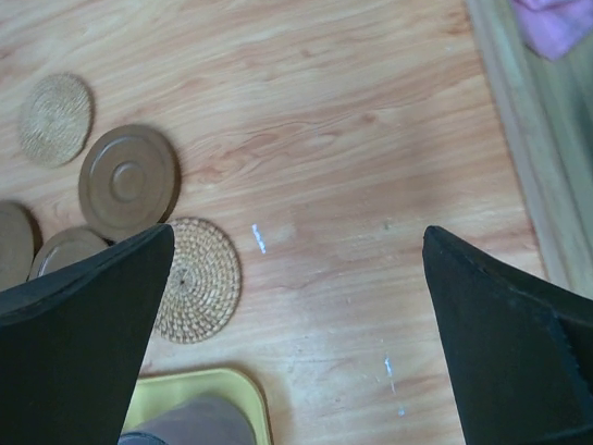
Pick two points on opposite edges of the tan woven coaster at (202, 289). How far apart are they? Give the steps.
Real size ≈ 10.3 cm
Edge pixels: (192, 342), (210, 224)
Apparent size = √((210 − 192)² + (342 − 224)²) = 119 px
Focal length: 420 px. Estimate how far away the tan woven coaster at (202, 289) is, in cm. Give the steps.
Depth = focal length × real size / apparent size = 420 × 10.3 / 119 = 36.4 cm
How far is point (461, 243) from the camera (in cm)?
12.2
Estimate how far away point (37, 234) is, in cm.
42.4
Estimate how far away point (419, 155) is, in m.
0.331
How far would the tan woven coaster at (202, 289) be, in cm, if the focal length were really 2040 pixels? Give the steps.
Depth = focal length × real size / apparent size = 2040 × 10.3 / 119 = 176.6 cm
